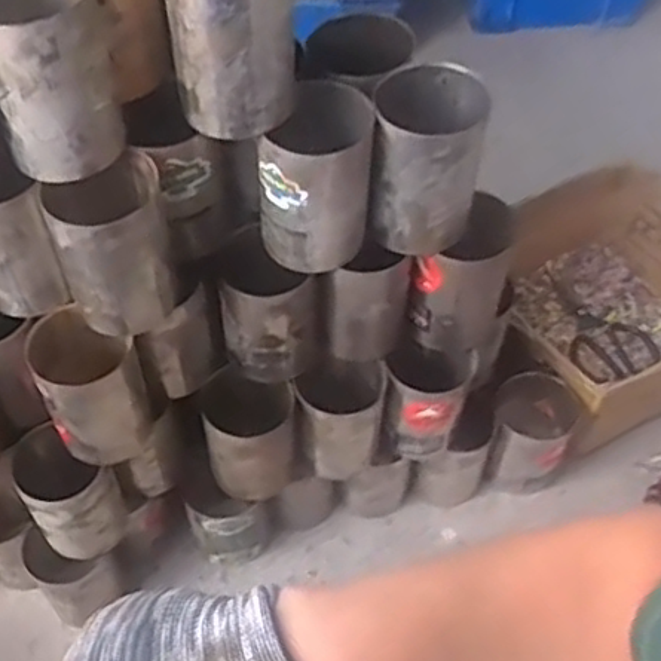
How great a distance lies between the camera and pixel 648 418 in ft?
3.546

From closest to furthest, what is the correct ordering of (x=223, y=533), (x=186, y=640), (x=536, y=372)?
(x=186, y=640) → (x=223, y=533) → (x=536, y=372)

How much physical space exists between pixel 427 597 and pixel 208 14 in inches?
16.68

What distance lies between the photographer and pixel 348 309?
0.805 m

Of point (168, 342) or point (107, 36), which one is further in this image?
point (168, 342)

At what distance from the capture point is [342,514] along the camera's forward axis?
3.336 feet

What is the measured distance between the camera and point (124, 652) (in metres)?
0.329

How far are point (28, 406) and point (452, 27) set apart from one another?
3.971 ft

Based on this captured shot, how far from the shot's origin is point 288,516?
997 mm

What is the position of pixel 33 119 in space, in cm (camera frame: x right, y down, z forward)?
(-21.3, -14.9, 60.9)

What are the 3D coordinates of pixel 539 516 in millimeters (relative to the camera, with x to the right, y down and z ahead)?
(246, 224, 1050)

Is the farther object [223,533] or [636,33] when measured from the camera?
[636,33]

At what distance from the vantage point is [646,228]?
122.8cm

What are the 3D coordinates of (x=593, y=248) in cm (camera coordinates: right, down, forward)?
(36.4, -11.0, 128.8)

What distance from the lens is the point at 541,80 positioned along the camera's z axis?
68.19 inches

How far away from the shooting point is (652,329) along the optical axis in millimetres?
1204

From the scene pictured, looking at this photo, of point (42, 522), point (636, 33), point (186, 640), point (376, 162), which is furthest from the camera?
point (636, 33)

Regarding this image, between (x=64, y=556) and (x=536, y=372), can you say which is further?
(x=536, y=372)

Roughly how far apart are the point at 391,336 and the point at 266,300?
0.145 m

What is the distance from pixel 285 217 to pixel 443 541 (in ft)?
1.606

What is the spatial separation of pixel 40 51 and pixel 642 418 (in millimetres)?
809

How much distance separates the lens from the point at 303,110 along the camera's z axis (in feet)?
2.451

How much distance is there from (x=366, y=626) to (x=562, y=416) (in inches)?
29.99
